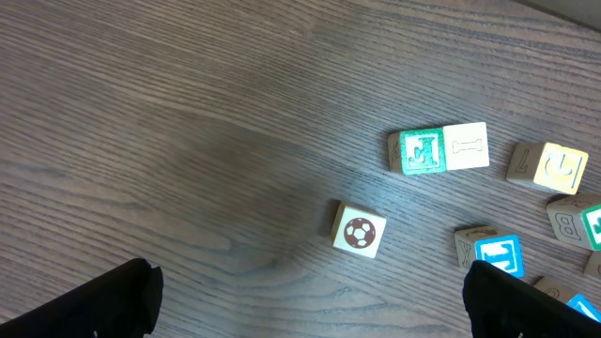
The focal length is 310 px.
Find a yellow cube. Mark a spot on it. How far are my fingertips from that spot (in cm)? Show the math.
Where the fingertips would meet: at (298, 278), depth ≈ 9.5 cm
Yellow cube: at (547, 164), depth ≈ 20.8 cm
Forward = object depth − fingertip depth = 20.8 − 9.5 = 11.3 cm
Right of the fingertips ≈ 17.1 cm
Down from the fingertips ≈ -3.7 cm
Total distance = √(forward² + right² + down²) = √(11.3² + 17.1² + (-3.7)²) = 20.8 cm
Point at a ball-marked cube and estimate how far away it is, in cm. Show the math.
Position in the image: (358, 229)
Edges: (334, 223), (380, 236)
Span in pixels = √((380 − 334)² + (236 − 223)²) = 48 px
Real span ≈ 3.3 cm
Distance from the camera = focal length × real span ÷ span in pixels = 310 × 3.3 ÷ 48 = 21.3 cm
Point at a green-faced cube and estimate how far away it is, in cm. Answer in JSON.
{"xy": [575, 212], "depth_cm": 21.3}
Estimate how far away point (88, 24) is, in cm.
24.1
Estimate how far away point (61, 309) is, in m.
0.07
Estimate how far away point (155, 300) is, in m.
0.10
